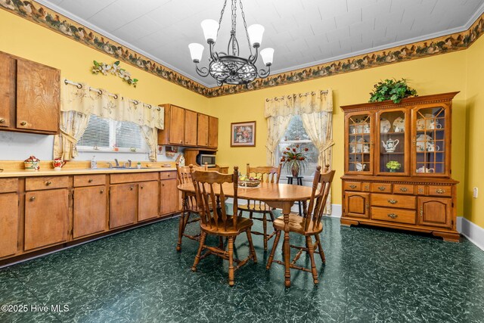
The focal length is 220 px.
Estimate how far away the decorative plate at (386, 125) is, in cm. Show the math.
Edges: (384, 118), (384, 133)
True size ~ 24.1 cm
Apparent size = 133 - 118 = 15 px
Depth = focal length * true size / apparent size = 220 * 24.1 / 15 = 353.5 cm
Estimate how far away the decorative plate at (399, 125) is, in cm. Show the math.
Edges: (399, 116), (399, 132)
True size ~ 24.7 cm
Apparent size = 132 - 116 = 16 px
Depth = focal length * true size / apparent size = 220 * 24.7 / 16 = 339.6 cm
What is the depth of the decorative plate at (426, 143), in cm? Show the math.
Edges: (416, 143), (434, 143)
True size ~ 27.0 cm
Apparent size = 434 - 416 = 18 px
Depth = focal length * true size / apparent size = 220 * 27.0 / 18 = 330.0 cm
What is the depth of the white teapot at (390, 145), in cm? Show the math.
Edges: (380, 141), (399, 141)
True size ~ 30.7 cm
Apparent size = 399 - 380 = 19 px
Depth = focal length * true size / apparent size = 220 * 30.7 / 19 = 355.5 cm
